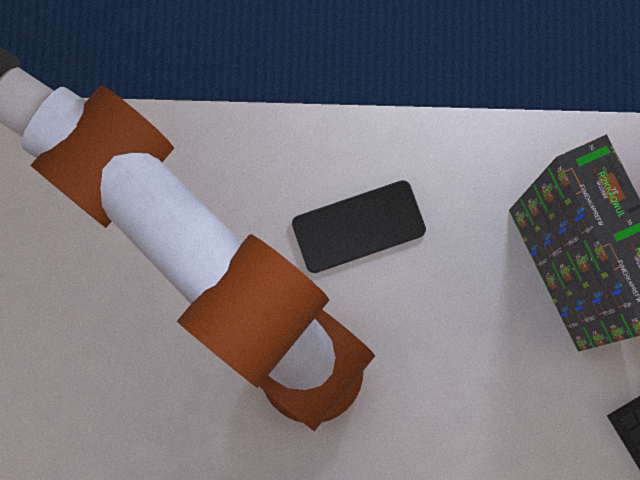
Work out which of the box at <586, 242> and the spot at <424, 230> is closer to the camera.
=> The box at <586, 242>
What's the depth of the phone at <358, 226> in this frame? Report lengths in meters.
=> 1.42 m
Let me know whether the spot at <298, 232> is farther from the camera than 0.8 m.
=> Yep
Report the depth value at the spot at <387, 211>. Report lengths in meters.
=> 1.42 m
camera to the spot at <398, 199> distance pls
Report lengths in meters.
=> 1.43 m
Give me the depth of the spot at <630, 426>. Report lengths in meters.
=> 1.37 m
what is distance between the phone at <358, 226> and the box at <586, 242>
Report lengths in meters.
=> 0.34 m
